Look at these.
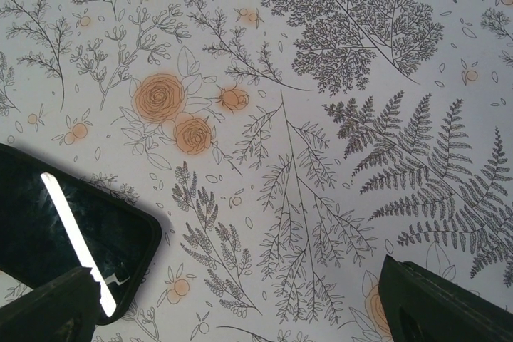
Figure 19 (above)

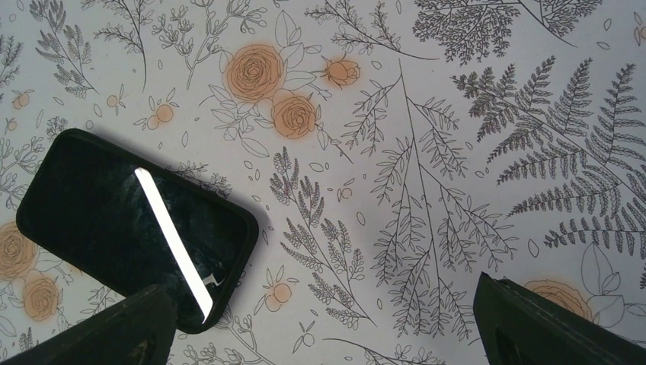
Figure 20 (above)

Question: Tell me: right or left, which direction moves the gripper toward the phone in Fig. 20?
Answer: Left

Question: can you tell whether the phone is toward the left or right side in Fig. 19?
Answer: Left

